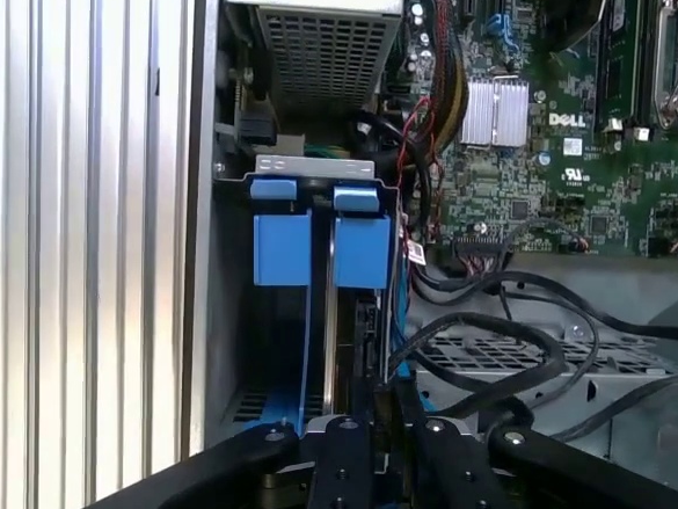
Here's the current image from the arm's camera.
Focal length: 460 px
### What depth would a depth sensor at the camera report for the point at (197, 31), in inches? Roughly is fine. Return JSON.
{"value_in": 6}

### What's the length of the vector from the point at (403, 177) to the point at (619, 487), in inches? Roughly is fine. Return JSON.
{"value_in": 8}

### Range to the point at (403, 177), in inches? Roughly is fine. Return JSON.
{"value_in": 10}

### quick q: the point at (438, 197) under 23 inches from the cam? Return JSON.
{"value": true}

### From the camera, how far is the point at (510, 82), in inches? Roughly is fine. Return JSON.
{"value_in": 12}

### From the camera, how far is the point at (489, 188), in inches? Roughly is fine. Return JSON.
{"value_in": 12}

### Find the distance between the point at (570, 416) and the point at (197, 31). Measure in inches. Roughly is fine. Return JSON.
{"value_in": 10}

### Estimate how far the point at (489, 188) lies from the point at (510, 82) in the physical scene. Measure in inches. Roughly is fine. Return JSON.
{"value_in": 3}

